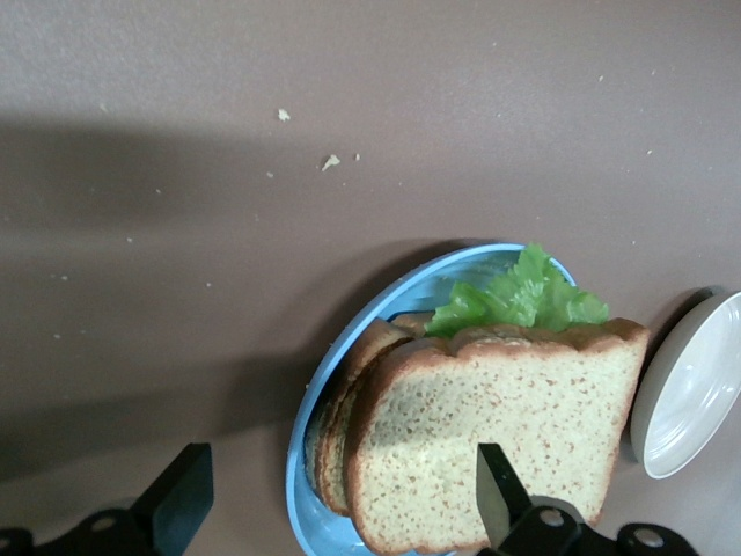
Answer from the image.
How far should the end effector advance along its axis to be level with the slice located at (547, 394)?
[A] 93 mm [B] 48 mm [C] 182 mm
B
How far are the fingers' ends from the blue plate located at (325, 533)?
[A] 383 mm [B] 239 mm [C] 149 mm [D] 93 mm
D
side-to-side offset of the slice located at (547, 394) from fingertips
[A] right: 92 mm [B] left: 92 mm
A
Where is the slice located at (547, 394) vertically relative to where my hand is pointing, in the wrist camera image? (in millimeters) Roughly is fine.
up: 5 mm
